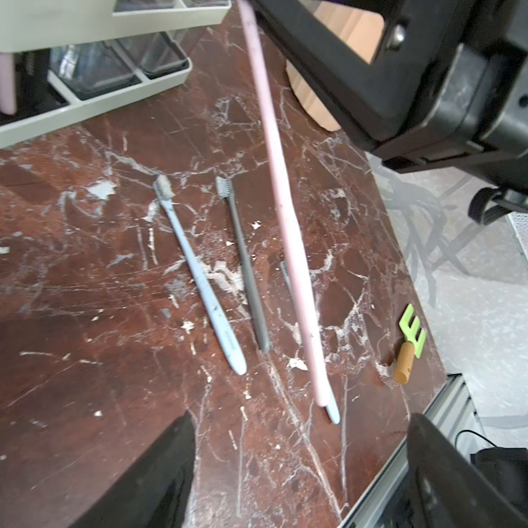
Operator: What left-right shift would put the TCP in line with the toothbrush at (229,345)?
A. right by 6.3 centimetres
B. left by 6.3 centimetres
Robot: B
Operator: How far away from the viewer does the toothbrush at (229,345) sit?
A. 47.5 centimetres
B. 26.8 centimetres
Robot: B
